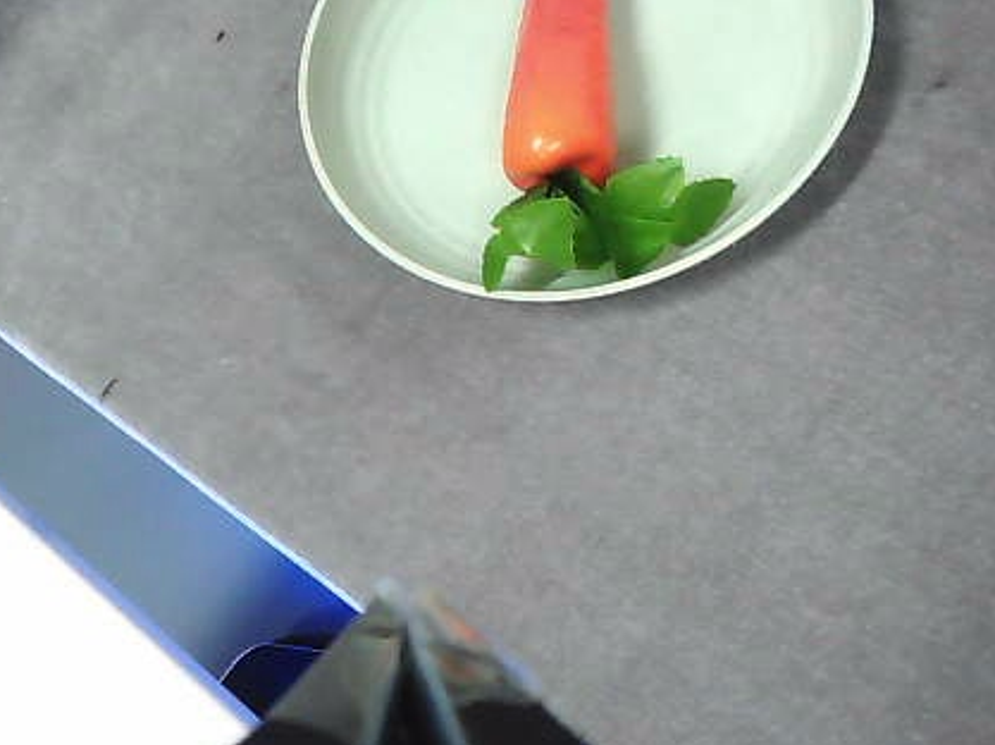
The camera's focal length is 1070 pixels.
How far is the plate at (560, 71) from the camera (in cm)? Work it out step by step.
Physical size ≈ 19.7 cm
Edge pixels: (301, 71), (864, 71)
Size in pixels = 864 - 301 = 563 px
Depth = focal length × physical size / size in pixels = 1070 × 19.7 / 563 = 37.4 cm
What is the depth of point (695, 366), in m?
0.356
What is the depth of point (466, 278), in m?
0.375
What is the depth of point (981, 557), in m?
0.314
